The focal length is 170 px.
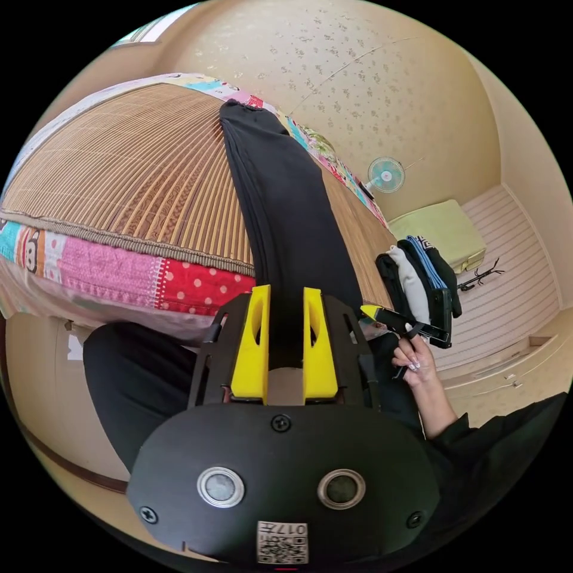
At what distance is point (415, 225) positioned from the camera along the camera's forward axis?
163.6 centimetres

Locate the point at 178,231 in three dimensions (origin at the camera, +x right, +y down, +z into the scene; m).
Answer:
(-0.123, -0.066, 0.152)

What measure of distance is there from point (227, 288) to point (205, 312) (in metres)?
0.04

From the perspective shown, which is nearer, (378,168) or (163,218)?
(163,218)

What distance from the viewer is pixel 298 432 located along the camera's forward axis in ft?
0.14

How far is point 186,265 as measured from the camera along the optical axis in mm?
150

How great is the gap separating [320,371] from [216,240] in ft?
0.58

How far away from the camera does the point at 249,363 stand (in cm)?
7.1

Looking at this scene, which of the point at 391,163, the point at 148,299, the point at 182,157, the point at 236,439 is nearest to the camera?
the point at 236,439

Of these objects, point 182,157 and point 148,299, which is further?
point 182,157

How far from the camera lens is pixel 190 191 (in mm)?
180

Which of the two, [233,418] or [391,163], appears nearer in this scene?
[233,418]

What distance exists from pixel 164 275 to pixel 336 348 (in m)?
0.16

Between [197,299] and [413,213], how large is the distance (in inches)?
97.12

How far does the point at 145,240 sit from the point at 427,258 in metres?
0.75

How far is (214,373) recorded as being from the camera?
0.07 metres

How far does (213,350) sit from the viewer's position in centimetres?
7.5

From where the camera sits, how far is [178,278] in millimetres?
145

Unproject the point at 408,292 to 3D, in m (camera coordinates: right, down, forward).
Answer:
(0.417, 0.000, 0.508)

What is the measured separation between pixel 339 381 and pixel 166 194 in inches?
10.08

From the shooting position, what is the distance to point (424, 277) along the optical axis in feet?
1.58

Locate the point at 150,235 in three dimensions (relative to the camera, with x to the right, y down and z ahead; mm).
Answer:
(-144, -59, 130)

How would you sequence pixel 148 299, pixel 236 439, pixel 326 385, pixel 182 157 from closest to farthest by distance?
1. pixel 236 439
2. pixel 326 385
3. pixel 148 299
4. pixel 182 157
